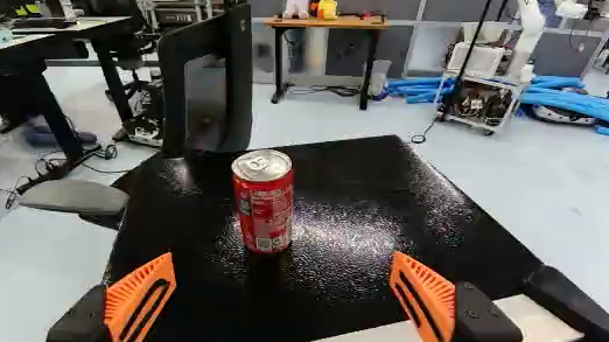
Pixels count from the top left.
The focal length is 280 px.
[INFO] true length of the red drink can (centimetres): 10.8
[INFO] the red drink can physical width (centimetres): 5.5
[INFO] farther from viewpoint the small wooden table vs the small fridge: small wooden table
